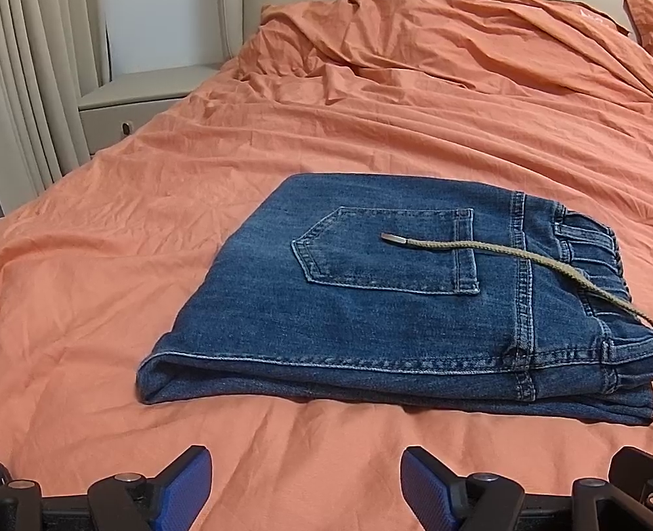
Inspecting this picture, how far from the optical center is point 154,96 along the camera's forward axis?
4.088 feet

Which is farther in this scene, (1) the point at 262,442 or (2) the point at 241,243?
(2) the point at 241,243

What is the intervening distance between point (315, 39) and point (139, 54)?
0.860m

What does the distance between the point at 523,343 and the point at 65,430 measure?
28.0cm

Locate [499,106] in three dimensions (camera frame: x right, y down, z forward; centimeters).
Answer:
(28.2, -26.7, 74.3)

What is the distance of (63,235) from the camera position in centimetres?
39.2

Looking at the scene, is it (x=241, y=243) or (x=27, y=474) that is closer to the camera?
(x=27, y=474)

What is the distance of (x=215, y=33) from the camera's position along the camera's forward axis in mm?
1455

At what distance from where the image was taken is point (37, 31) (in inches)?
40.80

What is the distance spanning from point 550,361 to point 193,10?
1566mm

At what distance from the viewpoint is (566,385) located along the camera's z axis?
26.8 centimetres

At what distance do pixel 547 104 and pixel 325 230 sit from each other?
2.090 ft

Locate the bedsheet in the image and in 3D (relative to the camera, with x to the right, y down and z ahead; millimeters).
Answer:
(41, 308), at (-214, 26, 324)

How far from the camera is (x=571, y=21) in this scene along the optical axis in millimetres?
888

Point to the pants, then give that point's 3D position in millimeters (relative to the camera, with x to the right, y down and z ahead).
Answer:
[389,301], at (40, 22, 308)

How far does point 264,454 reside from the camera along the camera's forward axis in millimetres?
242

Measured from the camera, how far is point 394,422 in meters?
0.265

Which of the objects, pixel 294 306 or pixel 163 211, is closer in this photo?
pixel 294 306

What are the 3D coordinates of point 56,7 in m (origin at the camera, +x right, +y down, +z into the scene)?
(-0.734, -0.762, 1.094)
